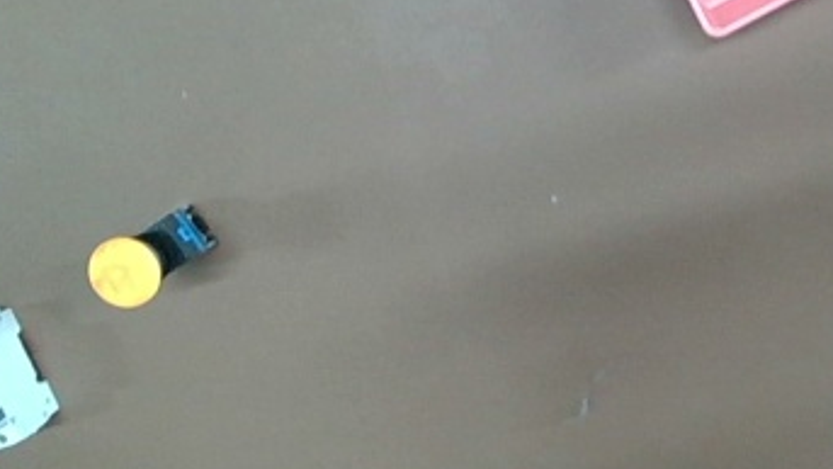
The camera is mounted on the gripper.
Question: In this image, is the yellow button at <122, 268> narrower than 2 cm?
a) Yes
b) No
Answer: b)

